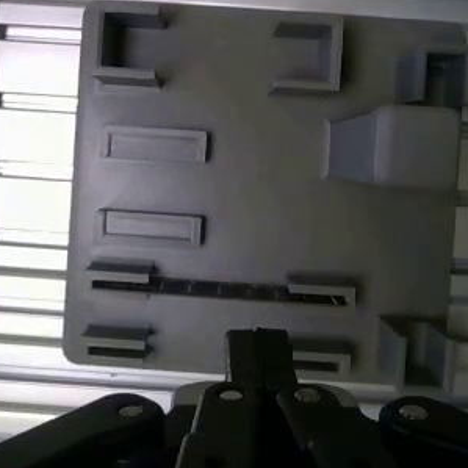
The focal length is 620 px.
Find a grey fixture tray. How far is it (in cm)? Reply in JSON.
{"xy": [213, 226], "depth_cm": 34.8}
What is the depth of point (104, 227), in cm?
34.0
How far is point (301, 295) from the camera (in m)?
0.34
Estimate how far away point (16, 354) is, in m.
0.36
